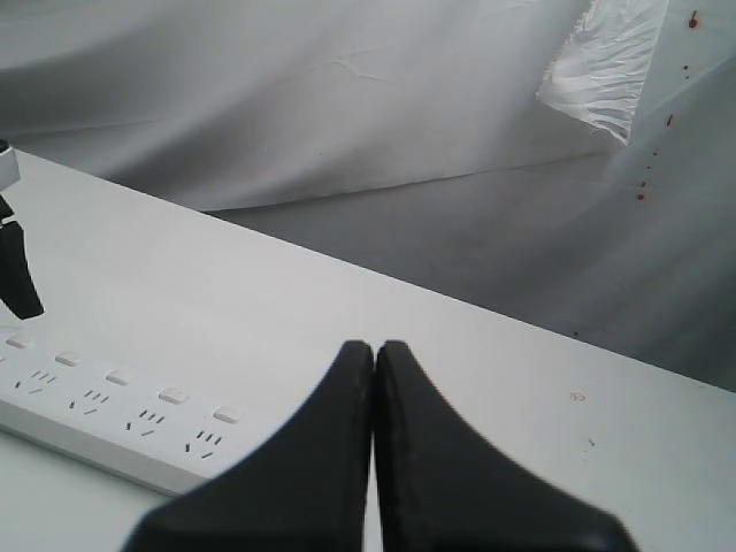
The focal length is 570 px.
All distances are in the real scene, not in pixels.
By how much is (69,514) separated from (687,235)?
0.839 m

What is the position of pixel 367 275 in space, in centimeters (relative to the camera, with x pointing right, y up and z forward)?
(0.1, -3.1, 72.1)

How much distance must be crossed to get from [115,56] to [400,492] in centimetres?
123.1

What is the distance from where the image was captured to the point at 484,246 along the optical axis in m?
0.969

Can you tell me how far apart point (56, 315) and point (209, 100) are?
66.6 cm

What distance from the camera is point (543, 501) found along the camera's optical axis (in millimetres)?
60

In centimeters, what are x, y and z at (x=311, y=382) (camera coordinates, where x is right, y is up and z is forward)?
(-4.8, -11.4, 49.1)

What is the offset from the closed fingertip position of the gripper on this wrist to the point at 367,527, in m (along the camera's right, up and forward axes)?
(-0.001, -0.141, 0.241)

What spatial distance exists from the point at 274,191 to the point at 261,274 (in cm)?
45.8

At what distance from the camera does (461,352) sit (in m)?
0.593

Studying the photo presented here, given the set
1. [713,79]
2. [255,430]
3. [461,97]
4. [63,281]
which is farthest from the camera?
[461,97]

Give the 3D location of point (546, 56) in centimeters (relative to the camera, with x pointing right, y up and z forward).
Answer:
(26.2, 28.2, 82.8)

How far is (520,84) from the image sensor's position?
85.5cm

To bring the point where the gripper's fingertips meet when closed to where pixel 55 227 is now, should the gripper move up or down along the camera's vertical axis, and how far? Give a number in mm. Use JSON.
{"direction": "up", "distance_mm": 61}

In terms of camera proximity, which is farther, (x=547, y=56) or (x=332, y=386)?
(x=547, y=56)

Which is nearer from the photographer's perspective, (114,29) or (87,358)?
(87,358)

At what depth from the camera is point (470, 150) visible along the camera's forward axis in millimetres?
917

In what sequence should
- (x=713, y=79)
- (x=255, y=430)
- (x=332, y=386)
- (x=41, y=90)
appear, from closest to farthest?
(x=332, y=386) → (x=255, y=430) → (x=713, y=79) → (x=41, y=90)

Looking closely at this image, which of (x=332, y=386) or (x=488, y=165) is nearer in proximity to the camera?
(x=332, y=386)

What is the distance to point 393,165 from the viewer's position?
0.978 meters

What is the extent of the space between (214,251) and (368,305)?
202mm

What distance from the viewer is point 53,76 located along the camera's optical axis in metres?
1.188

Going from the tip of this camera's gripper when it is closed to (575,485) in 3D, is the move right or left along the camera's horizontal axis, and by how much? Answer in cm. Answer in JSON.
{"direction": "right", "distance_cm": 15.9}

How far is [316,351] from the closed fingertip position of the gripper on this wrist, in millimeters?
425

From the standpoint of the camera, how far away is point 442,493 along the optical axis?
2.42 inches

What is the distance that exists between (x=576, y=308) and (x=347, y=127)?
495 mm

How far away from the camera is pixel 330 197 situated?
1050mm
